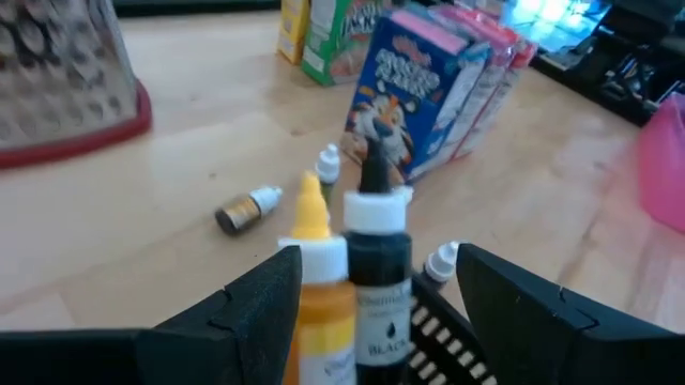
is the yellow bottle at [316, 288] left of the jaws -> yes
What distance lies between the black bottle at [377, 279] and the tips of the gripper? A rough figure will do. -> 3cm
